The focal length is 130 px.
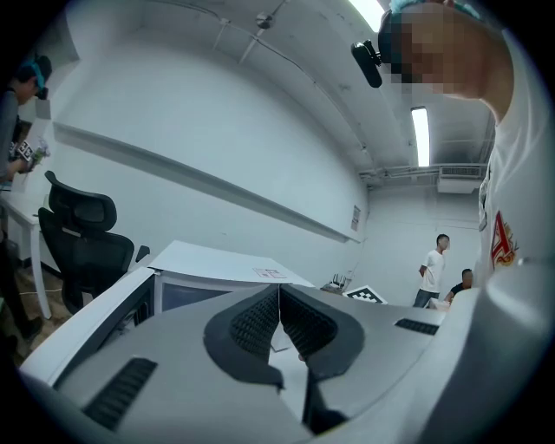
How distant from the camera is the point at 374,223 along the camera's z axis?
2957 millimetres

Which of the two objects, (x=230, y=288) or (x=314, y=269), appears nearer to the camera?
(x=230, y=288)

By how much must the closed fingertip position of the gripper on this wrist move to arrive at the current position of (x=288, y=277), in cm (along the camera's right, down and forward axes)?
(2.7, 12.7, 29.1)

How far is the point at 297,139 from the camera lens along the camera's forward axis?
160.7 cm

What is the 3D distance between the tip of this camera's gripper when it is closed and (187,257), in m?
0.324

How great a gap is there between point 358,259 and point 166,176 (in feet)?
13.084

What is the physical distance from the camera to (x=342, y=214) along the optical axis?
7.827 feet

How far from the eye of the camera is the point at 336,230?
2.273 metres

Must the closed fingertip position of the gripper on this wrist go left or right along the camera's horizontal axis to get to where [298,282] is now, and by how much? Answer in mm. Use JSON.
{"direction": "right", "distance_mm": 56}

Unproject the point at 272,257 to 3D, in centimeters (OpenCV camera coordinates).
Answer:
(-6.5, 49.4, 170.5)

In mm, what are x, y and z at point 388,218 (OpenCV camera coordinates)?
(2764, -73, 2681)

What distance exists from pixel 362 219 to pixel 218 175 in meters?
3.341

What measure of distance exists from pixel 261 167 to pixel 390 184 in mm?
3483

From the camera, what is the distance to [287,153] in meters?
1.531

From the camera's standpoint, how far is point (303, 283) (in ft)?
1.217

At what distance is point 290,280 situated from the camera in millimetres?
370

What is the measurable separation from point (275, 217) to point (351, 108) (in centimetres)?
211.7

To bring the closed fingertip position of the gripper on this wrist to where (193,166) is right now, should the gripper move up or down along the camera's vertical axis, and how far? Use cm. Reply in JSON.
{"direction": "up", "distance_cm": 52.9}

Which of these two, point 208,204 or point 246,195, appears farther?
point 246,195

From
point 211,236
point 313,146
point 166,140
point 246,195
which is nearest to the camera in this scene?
point 166,140

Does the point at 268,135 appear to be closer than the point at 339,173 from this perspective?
Yes

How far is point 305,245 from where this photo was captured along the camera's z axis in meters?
2.063

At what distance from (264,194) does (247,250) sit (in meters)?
0.667

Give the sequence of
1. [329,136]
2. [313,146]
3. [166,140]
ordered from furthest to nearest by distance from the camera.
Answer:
[329,136] → [313,146] → [166,140]

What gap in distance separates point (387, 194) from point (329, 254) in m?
2.338

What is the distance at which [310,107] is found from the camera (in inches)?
64.11

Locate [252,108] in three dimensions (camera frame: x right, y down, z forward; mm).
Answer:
(-283, -1286, 1214)
